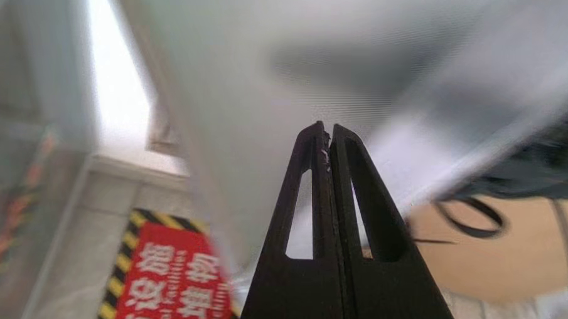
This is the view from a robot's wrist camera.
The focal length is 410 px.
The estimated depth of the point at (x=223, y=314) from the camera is 50.0 inches.
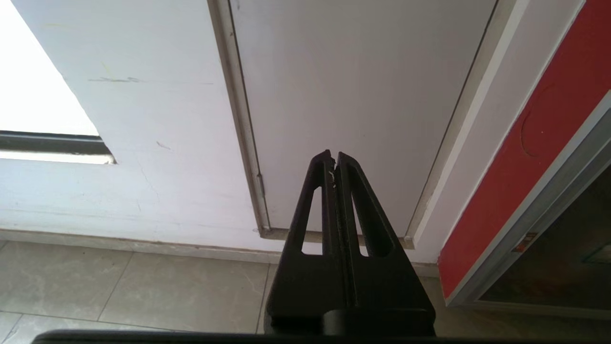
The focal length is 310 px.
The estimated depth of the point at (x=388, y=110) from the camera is 29.6 inches.
